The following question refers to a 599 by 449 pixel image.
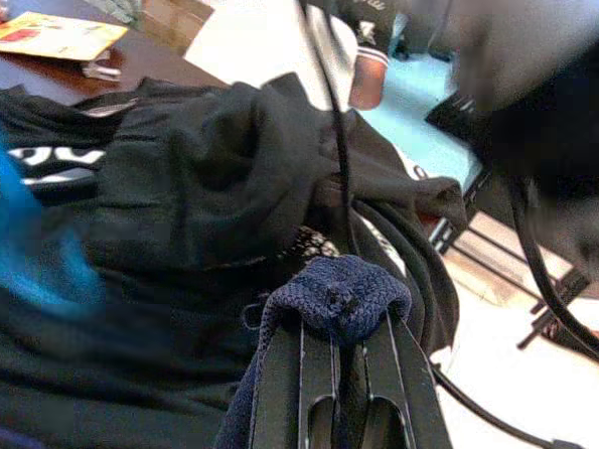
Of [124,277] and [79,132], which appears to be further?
[79,132]

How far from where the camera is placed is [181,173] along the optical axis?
9.33 inches

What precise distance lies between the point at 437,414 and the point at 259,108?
0.217 m

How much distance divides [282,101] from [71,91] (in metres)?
0.243

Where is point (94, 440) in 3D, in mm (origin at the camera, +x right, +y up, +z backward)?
(-90, -94, -178)

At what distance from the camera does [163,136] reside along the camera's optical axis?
0.830ft

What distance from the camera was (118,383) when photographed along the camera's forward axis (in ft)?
0.654

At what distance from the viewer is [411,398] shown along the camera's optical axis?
68 millimetres

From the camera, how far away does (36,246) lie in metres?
0.227

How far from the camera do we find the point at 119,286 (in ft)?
0.758

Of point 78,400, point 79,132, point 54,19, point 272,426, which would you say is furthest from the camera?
point 54,19

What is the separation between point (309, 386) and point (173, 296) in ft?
0.600

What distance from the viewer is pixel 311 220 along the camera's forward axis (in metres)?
0.272

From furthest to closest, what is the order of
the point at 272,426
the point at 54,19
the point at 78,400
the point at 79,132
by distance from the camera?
the point at 54,19 → the point at 79,132 → the point at 78,400 → the point at 272,426

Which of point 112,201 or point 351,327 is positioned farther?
point 112,201

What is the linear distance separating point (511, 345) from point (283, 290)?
1503 millimetres

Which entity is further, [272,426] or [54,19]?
[54,19]

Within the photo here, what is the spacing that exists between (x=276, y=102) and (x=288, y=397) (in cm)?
22.1

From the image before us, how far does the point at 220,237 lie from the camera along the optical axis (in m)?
0.236

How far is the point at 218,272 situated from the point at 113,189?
81mm

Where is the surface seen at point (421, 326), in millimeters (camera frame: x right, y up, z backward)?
(80, -68, -271)

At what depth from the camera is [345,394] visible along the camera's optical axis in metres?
0.077

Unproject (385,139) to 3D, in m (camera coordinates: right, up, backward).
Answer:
(0.087, 0.087, -0.417)
